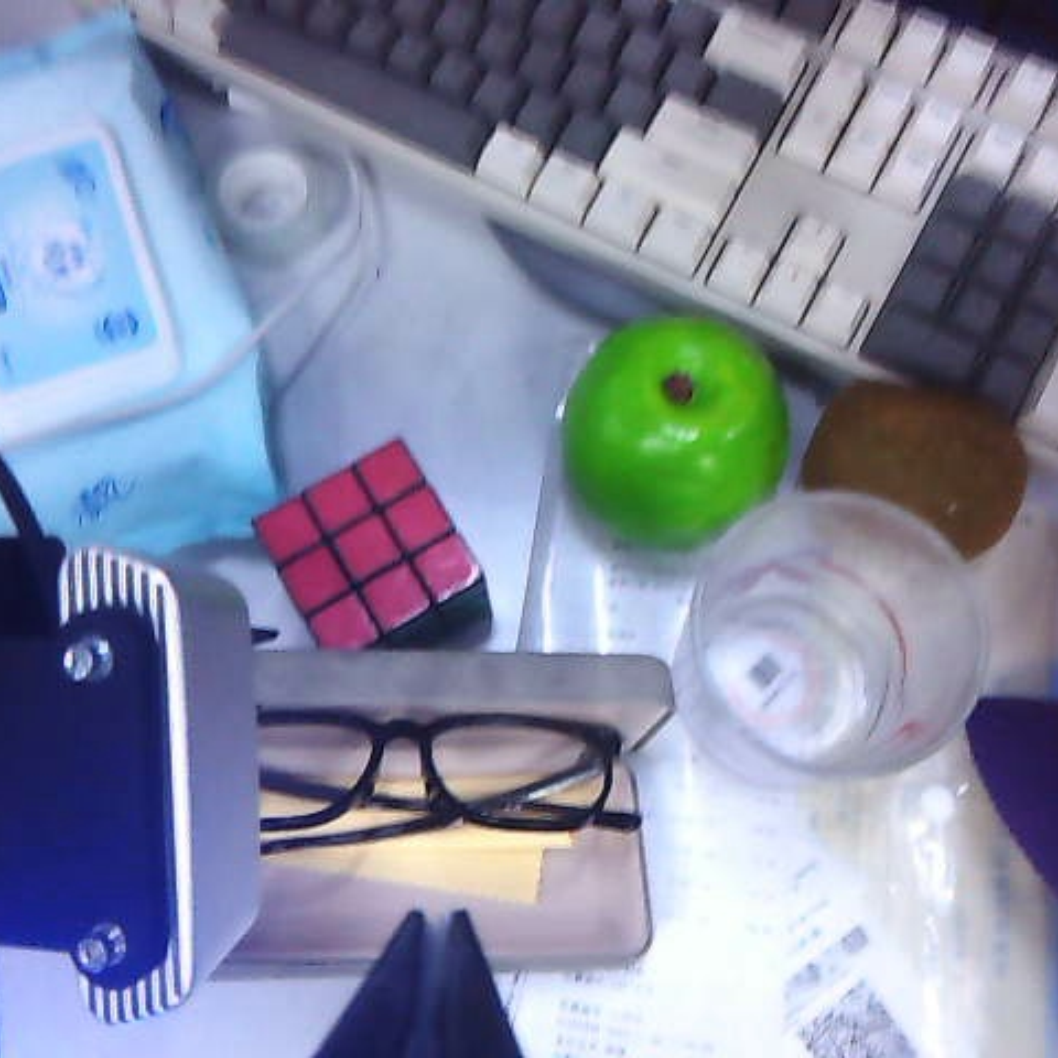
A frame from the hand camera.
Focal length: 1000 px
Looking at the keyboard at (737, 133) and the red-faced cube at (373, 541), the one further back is the keyboard.
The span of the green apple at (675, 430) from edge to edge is 7.7 cm.
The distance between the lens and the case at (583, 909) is 34.0 cm.
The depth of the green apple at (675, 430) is 31.9 cm.
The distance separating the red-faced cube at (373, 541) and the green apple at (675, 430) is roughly 10.3 cm.
